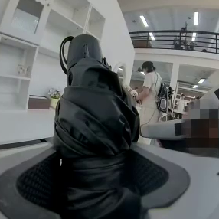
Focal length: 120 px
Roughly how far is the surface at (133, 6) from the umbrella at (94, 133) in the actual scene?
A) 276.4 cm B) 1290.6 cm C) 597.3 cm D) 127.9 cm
C
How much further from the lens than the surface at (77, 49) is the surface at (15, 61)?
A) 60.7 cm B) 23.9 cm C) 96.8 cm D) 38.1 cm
A
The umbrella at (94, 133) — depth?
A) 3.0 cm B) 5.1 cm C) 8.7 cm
C
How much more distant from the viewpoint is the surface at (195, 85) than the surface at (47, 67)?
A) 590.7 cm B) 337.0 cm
B
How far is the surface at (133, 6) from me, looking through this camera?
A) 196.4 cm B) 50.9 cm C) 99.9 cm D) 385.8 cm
D
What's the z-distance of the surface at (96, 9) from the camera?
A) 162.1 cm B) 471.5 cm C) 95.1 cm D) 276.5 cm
C
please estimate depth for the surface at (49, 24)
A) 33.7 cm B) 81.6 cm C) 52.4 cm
B
